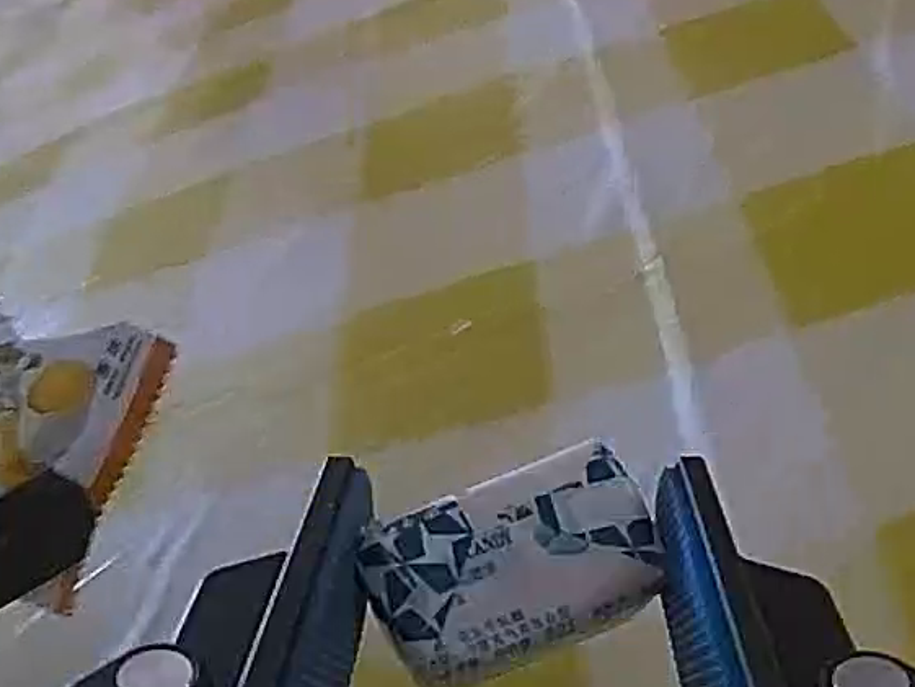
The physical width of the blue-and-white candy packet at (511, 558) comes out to 2.1 centimetres.
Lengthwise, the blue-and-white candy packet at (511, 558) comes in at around 3.3 centimetres.
